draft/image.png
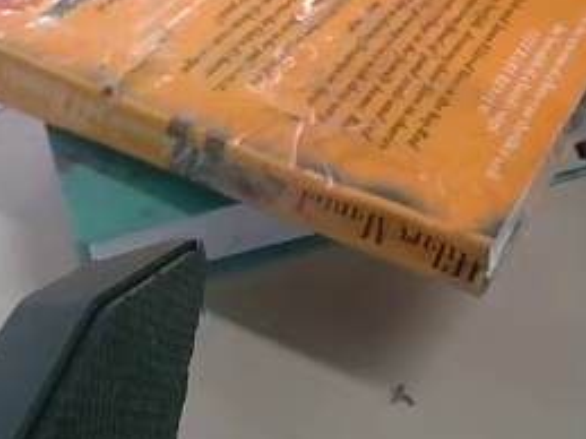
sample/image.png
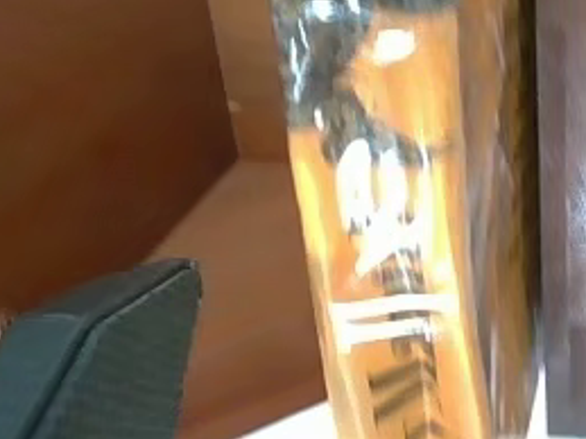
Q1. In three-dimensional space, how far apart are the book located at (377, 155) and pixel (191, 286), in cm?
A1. 2.7 cm

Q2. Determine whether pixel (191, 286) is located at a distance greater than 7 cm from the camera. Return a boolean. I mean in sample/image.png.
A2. true

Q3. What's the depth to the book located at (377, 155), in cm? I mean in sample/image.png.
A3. 10.3 cm

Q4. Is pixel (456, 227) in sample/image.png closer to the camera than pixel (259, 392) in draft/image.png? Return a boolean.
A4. true

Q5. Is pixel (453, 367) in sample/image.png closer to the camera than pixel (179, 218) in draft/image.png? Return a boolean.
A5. true

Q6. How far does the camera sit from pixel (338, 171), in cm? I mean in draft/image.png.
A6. 26.7 cm

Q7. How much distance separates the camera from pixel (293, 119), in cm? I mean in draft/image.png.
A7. 28.3 cm

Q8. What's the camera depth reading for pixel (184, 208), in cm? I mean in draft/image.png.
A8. 29.6 cm

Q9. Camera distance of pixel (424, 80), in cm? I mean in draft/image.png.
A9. 30.1 cm

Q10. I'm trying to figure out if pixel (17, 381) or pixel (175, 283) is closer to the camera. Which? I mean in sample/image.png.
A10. pixel (17, 381)

